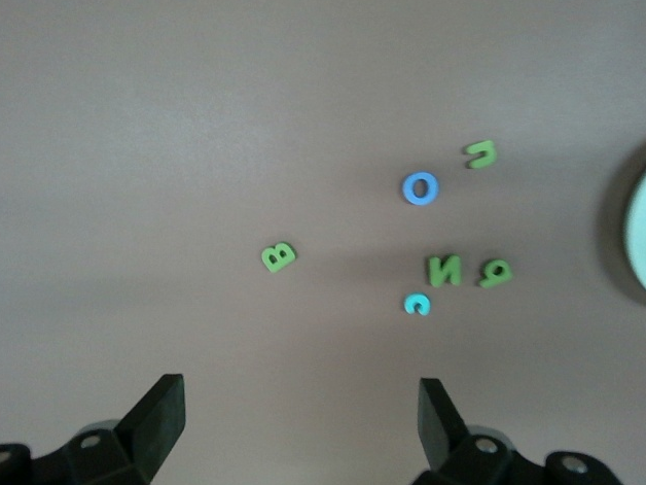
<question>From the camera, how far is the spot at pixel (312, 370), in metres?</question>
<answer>0.440 m</answer>
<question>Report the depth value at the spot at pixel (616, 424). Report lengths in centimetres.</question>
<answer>44.8 cm</answer>
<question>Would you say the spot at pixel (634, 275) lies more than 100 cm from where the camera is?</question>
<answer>No</answer>
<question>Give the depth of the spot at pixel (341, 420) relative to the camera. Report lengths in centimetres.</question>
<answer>45.3 cm</answer>
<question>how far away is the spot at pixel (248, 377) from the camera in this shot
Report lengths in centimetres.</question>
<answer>44.3 cm</answer>
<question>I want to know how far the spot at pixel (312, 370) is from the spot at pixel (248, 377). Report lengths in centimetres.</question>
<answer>7.2 cm</answer>
